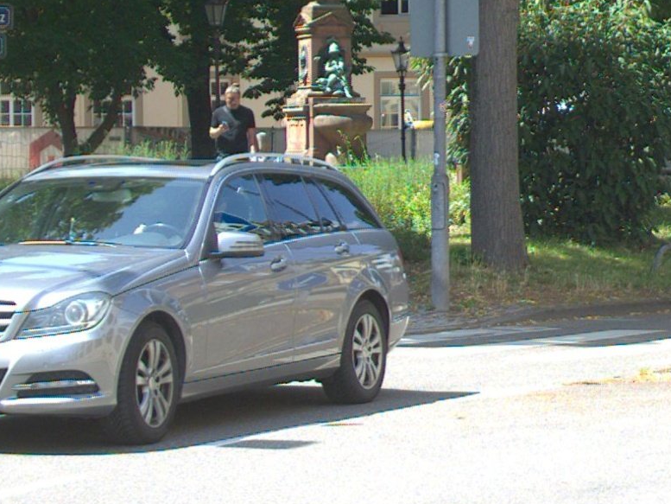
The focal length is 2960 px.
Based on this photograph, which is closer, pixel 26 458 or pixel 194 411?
pixel 26 458

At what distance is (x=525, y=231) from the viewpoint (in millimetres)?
29138

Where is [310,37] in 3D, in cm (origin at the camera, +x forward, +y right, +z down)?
(6267, -54, -449)

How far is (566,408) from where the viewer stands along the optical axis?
646 inches

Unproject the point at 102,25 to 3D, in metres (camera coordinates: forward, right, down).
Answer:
(57.21, -4.47, -4.32)

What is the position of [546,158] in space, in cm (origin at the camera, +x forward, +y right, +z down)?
(2920, 208, -92)

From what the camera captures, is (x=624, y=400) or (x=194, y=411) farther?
(x=624, y=400)

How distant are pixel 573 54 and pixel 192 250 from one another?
18989 mm

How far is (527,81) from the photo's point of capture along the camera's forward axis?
94.9ft

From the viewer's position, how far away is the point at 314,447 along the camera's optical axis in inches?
566

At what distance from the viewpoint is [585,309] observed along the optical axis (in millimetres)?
27035

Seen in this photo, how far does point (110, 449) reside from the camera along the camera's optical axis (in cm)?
1450

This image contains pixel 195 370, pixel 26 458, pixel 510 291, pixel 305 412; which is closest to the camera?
pixel 26 458

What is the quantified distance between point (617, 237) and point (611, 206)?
40cm

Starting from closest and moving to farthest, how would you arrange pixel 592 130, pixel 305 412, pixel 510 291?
pixel 305 412 < pixel 510 291 < pixel 592 130

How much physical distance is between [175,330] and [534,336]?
894 cm

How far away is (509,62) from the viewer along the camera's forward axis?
2885cm

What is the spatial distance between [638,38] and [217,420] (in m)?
19.7

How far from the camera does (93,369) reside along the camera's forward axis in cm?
1486

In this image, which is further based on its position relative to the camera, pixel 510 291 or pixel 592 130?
pixel 592 130

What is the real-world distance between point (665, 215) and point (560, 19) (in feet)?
8.75

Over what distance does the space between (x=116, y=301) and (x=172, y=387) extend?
0.52 metres

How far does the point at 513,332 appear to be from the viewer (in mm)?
24414
